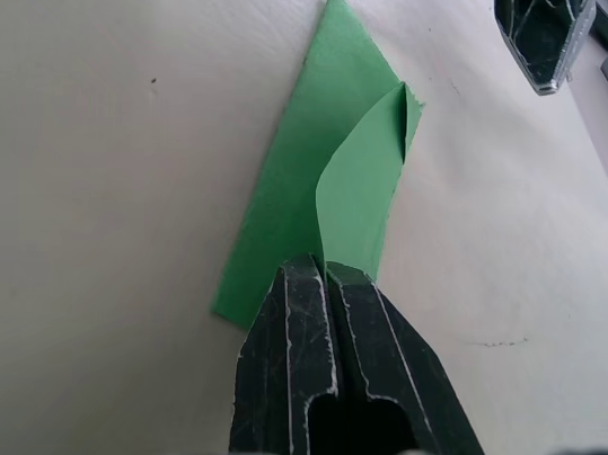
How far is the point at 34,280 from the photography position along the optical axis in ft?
0.262

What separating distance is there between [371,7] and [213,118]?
12.7 centimetres

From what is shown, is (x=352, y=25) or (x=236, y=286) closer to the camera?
(x=236, y=286)

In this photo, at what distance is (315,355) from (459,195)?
0.474ft

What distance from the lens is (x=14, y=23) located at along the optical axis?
9.5cm

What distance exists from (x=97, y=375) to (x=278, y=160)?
0.074m

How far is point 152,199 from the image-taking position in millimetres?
100

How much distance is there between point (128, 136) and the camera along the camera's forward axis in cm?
10.2

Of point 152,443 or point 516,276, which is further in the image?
point 516,276

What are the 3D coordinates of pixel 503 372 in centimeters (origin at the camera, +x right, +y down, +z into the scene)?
(7.0, 5.1, 15.7)

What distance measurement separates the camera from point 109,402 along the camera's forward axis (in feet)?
0.265

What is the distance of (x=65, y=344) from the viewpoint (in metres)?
0.080

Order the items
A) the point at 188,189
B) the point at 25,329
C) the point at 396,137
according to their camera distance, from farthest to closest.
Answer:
the point at 396,137 → the point at 188,189 → the point at 25,329

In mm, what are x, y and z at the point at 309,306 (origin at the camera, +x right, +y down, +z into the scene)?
(1, 13, 71)

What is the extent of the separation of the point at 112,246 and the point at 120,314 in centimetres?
1.4

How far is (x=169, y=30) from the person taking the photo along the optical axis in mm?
124

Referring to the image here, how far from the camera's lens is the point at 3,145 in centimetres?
8.4

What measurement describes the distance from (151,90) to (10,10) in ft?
0.112

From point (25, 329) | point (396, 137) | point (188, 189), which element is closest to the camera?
point (25, 329)

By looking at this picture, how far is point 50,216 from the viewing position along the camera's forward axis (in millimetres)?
85

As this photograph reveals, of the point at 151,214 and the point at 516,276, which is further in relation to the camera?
the point at 516,276

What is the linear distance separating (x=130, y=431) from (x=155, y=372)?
0.011 metres

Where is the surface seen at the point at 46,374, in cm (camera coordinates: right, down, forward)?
(-4.5, 2.6, 7.6)
